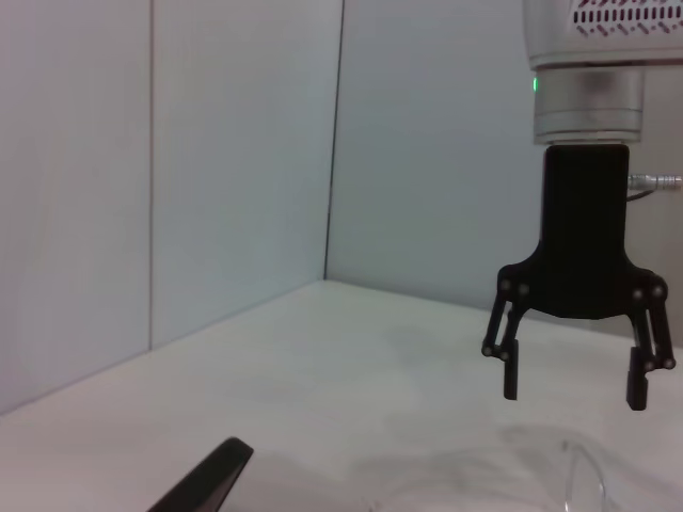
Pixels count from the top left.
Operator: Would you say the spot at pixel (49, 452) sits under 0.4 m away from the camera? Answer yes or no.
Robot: No
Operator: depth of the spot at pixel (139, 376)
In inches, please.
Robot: About 24.3 in
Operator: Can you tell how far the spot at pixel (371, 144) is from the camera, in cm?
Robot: About 94.9 cm
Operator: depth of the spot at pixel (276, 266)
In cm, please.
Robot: About 88.2 cm
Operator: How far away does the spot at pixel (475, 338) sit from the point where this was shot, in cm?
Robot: About 78.9 cm
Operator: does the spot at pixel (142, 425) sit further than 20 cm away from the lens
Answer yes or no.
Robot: Yes
